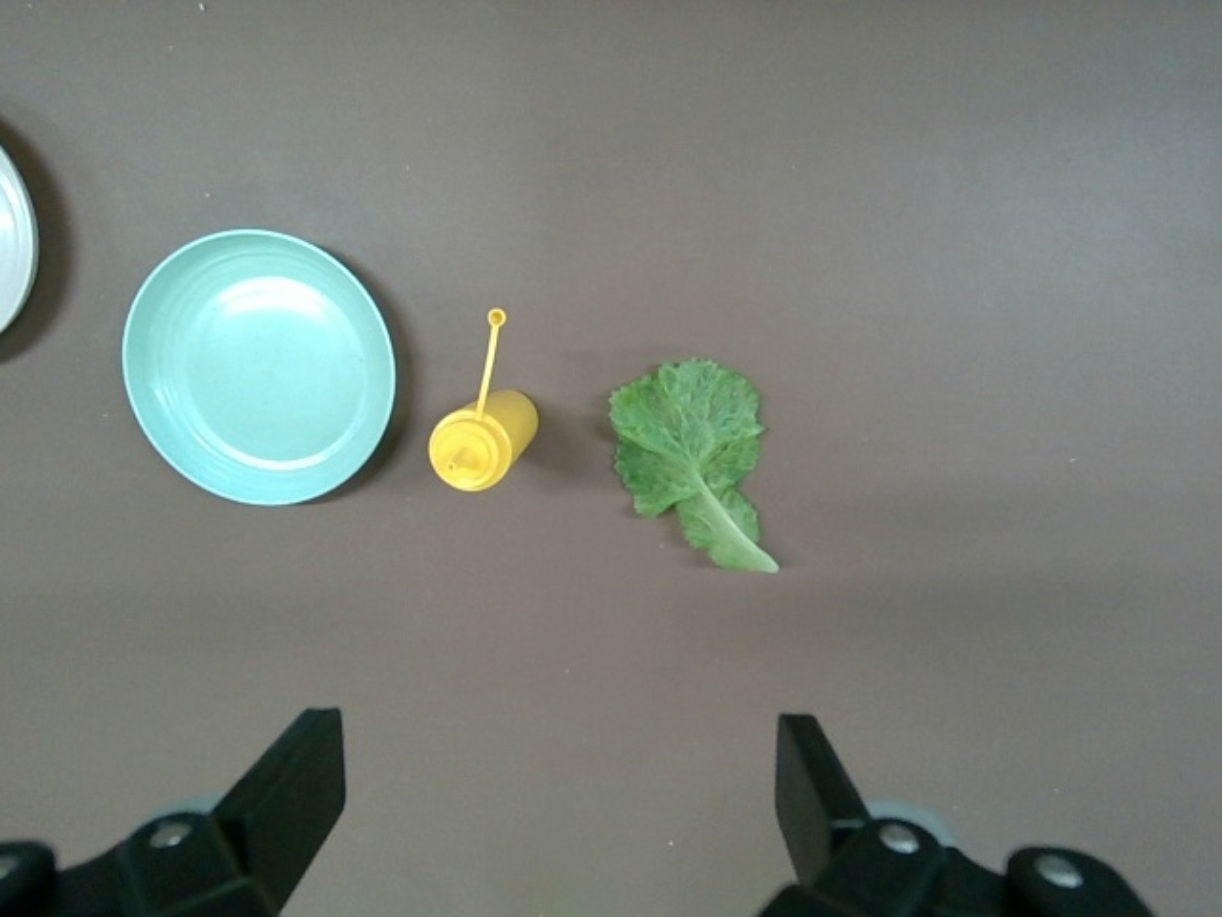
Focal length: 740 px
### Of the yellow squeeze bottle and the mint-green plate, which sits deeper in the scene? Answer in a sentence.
The more distant is the mint-green plate.

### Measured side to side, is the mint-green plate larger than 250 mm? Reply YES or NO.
NO

